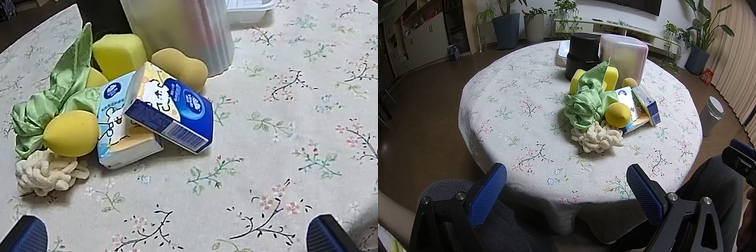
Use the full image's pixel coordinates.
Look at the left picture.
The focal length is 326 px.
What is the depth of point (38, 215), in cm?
25.5
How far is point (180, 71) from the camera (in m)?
0.31
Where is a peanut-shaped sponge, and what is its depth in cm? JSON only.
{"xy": [180, 67], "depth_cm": 30.9}
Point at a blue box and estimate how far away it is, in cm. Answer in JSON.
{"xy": [171, 107], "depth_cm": 25.1}
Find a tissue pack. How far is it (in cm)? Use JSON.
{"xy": [120, 124], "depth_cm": 26.7}
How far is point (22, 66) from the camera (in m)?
0.49
